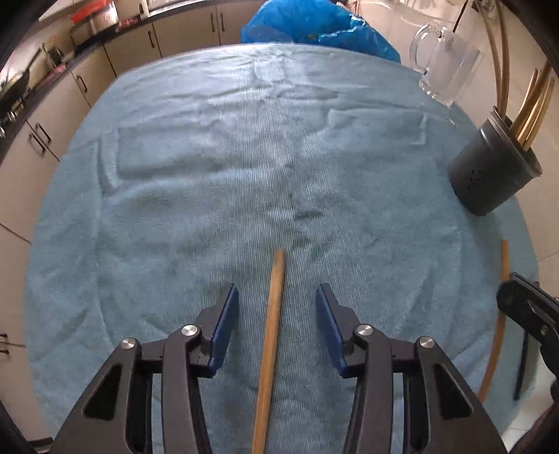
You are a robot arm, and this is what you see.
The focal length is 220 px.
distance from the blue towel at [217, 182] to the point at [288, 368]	138 millimetres.
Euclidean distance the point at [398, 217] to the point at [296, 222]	83 millimetres.
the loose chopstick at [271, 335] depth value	113 millimetres.
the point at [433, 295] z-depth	128 millimetres.
